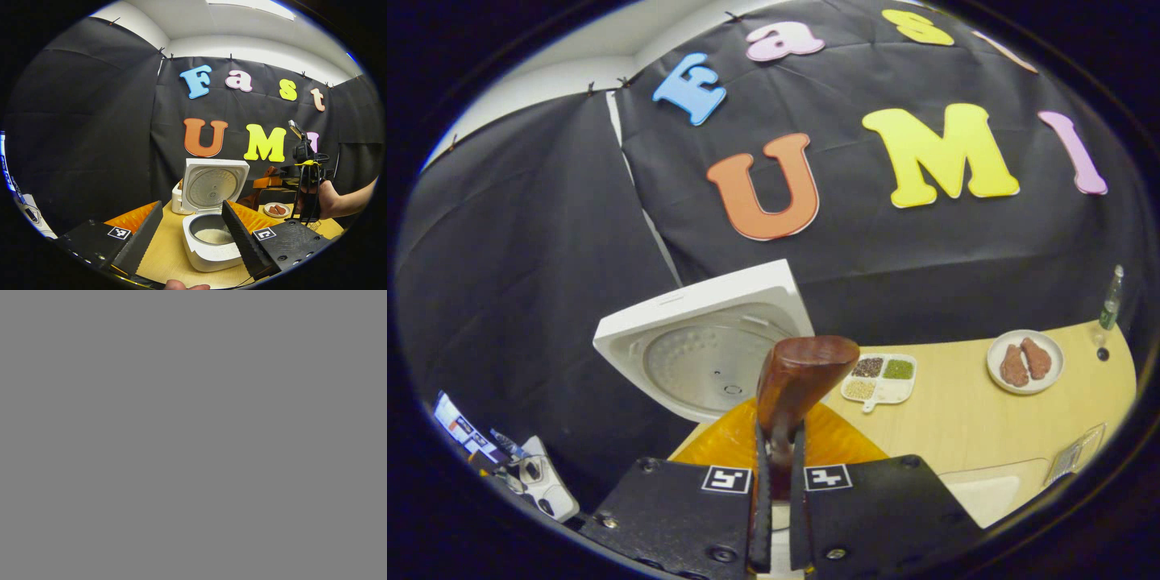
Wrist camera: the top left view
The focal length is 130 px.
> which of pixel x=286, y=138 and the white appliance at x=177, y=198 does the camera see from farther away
Looks like pixel x=286, y=138.
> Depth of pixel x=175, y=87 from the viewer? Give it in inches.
35.3 inches.
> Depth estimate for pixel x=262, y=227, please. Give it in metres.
That's 0.072 metres.
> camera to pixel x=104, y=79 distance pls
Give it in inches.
18.9 inches, roughly.
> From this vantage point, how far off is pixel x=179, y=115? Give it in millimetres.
898 millimetres, roughly.
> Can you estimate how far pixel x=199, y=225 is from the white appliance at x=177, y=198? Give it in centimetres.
The distance is about 21.2 centimetres.
